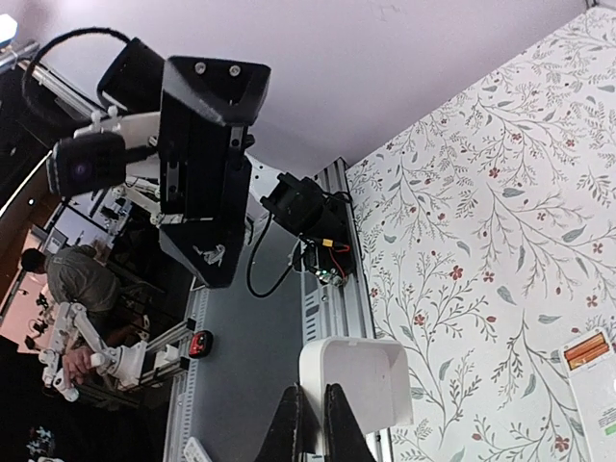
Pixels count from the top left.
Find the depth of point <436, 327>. 37.1 cm
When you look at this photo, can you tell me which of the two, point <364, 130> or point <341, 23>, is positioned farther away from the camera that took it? Point <364, 130>
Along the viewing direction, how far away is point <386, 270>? 47.7 cm
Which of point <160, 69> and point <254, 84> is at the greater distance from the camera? Point <160, 69>
